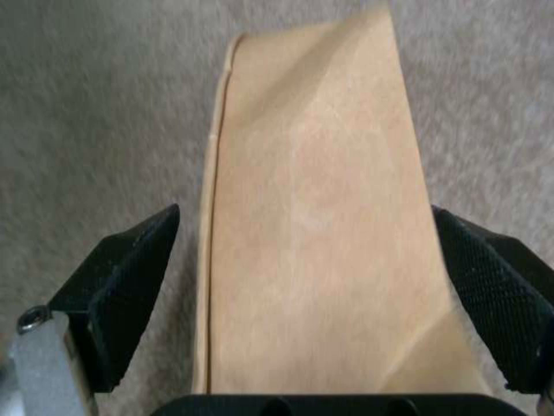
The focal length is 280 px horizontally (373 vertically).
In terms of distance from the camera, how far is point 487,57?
230mm

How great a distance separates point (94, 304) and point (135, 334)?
2.2cm

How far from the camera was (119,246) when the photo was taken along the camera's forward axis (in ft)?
0.282

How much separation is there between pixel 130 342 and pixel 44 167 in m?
0.124

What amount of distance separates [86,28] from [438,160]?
0.256 metres

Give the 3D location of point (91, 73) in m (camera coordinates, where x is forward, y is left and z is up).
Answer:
(0.184, 0.124, 0.067)

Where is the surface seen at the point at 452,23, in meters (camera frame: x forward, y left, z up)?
(0.242, -0.155, 0.121)

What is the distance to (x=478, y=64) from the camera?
0.226 meters

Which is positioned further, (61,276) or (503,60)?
(503,60)

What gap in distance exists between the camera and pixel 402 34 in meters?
0.228

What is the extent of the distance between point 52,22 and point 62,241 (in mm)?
133

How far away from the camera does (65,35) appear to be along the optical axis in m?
0.193

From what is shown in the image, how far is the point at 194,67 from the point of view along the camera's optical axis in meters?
0.197

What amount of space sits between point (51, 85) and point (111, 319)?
0.166m

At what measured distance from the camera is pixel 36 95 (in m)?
0.173

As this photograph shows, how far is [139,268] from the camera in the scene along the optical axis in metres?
0.087

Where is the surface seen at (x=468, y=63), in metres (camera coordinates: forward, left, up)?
(0.224, -0.157, 0.088)

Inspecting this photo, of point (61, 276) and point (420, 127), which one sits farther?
point (420, 127)

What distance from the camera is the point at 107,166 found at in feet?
0.530
